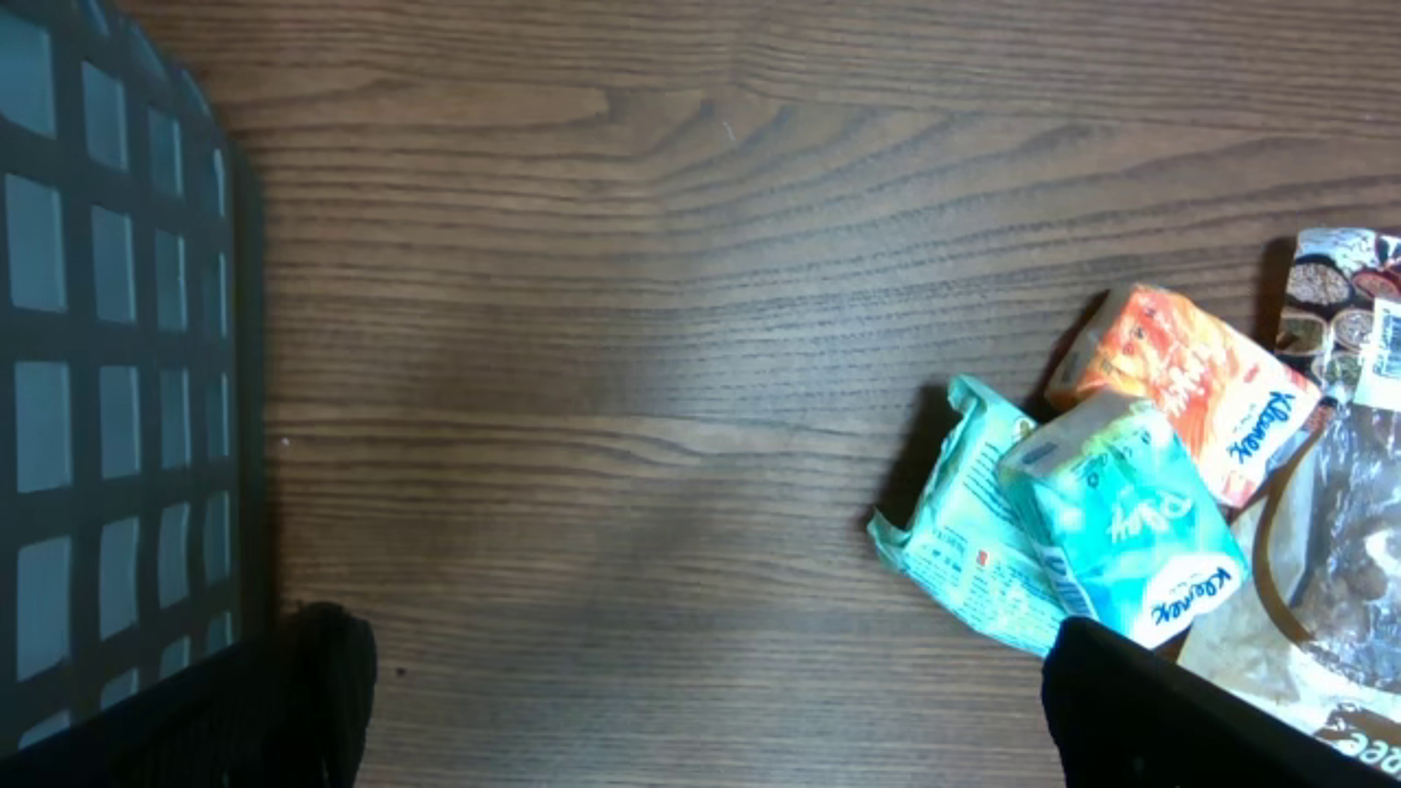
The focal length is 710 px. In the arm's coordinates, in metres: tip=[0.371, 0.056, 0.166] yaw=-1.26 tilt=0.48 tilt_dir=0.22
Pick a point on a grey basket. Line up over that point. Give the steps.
Grey basket: at (110, 329)
Spot straight below the gripper: (678, 494)
Error right in the picture ≈ -0.132 m
Error up in the picture ≈ 0.049 m
Picture right, in the arm's axes = (cos(yaw), sin(yaw)) = (cos(-1.26), sin(-1.26)) = (0.306, -0.952)
Picture up, in the arm's axes = (-sin(yaw), cos(yaw)) = (0.952, 0.306)
Move = error right · picture right + error up · picture up = -0.132 · (0.306, -0.952) + 0.049 · (0.952, 0.306) = (0.006, 0.141) m
Target = tip + move = (0.371, 0.056) + (0.006, 0.141) = (0.377, 0.197) m
Distance to move = √(0.006² + 0.141²) = 0.141 m
Lined up to begin with (within 0.02 m)? 0.141 ≥ 0.02, so no
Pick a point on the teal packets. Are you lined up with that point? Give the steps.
Teal packets: at (1097, 526)
Spot straight below the gripper: (678, 494)
Error right in the picture ≈ 0.130 m
Error up in the picture ≈ -0.003 m
Picture right, in the arm's axes = (cos(yaw), sin(yaw)) = (cos(-1.26), sin(-1.26)) = (0.306, -0.952)
Picture up, in the arm's axes = (-sin(yaw), cos(yaw)) = (0.952, 0.306)
Move = error right · picture right + error up · picture up = 0.130 · (0.306, -0.952) + (-0.003) · (0.952, 0.306) = (0.037, -0.125) m
Target = tip + move = (0.371, 0.056) + (0.037, -0.125) = (0.408, -0.069) m
Distance to move = √(0.037² + (-0.125)²) = 0.130 m
Lined up (within 0.02 m)? 0.130 ≥ 0.02, so no
